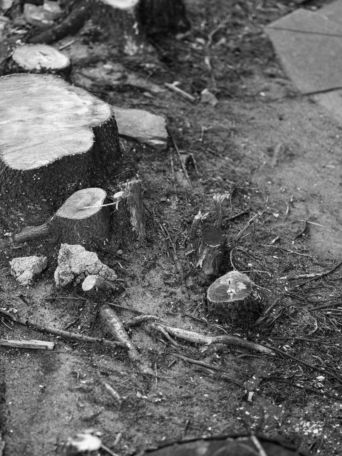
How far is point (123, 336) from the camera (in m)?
2.957
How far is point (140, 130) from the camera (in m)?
4.246
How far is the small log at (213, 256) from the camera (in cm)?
324.8
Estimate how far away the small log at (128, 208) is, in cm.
342.6
